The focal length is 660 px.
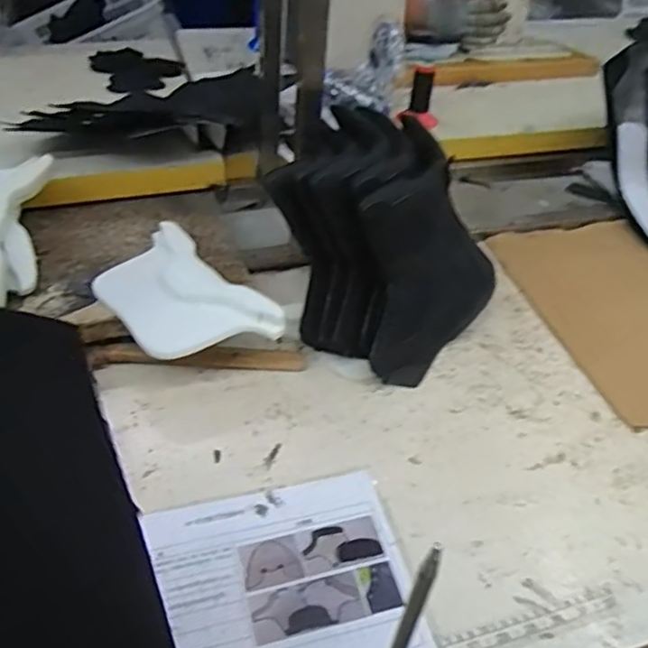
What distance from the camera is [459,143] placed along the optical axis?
1.041 metres

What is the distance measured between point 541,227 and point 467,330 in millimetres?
254

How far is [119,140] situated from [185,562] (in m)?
0.586

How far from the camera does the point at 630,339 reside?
0.777 m

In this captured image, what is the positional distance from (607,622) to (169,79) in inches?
38.04

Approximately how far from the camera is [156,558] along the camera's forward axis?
1.766 ft

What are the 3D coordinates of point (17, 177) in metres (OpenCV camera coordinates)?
(-0.343, -0.164, 0.735)

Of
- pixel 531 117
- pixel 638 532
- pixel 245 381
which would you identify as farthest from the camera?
pixel 531 117

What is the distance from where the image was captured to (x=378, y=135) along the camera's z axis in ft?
2.375

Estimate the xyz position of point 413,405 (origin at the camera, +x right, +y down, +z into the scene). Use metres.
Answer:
(0.093, 0.085, 0.683)

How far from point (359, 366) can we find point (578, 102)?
711 mm

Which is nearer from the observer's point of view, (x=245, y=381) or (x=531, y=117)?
(x=245, y=381)

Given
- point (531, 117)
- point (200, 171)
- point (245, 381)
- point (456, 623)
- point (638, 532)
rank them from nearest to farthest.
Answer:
point (456, 623)
point (638, 532)
point (245, 381)
point (200, 171)
point (531, 117)

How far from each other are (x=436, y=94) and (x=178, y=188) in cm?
50.2

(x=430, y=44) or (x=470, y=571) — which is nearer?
(x=470, y=571)

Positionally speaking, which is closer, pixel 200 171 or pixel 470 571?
pixel 470 571

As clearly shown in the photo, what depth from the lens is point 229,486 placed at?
599 millimetres

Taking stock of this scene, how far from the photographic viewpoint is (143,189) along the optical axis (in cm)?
87.0

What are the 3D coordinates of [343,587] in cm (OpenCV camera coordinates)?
(1.6, 21.4, 53.5)

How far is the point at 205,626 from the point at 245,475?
0.460ft

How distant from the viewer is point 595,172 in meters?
1.064

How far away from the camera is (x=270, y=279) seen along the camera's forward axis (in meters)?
0.834

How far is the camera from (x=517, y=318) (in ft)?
2.595
